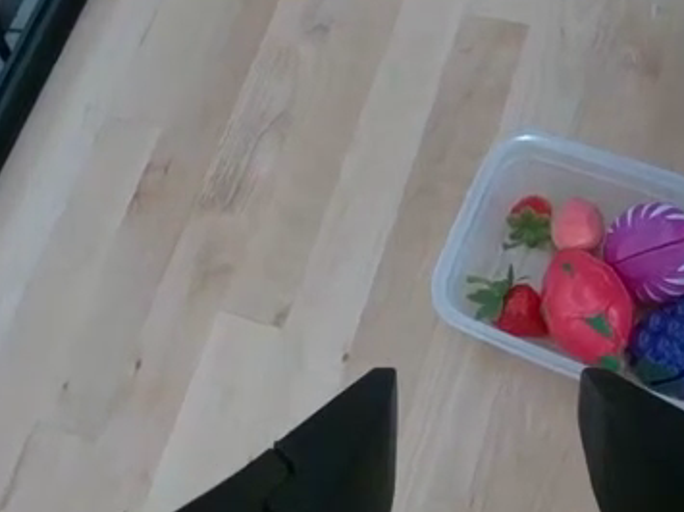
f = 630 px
<question>If I'm looking through this camera, how far away is the surface at (x=397, y=20)? Roughly is fine. Tell me briefly.</question>
<answer>18 in, roughly.</answer>
<question>Give the depth of the surface at (x=224, y=280) relative to the camera. Roughly is fine. Tell me briefly.</question>
<answer>17 in.</answer>
<question>Between the surface at (x=170, y=153) and the surface at (x=330, y=378), which is nearer the lens? Answer in a sentence.</question>
<answer>The surface at (x=330, y=378) is nearer.</answer>
<question>Tell me the distance between the camera and the surface at (x=453, y=85). Roughly is fine. Tell me briefly.</question>
<answer>Roughly 17 in.</answer>
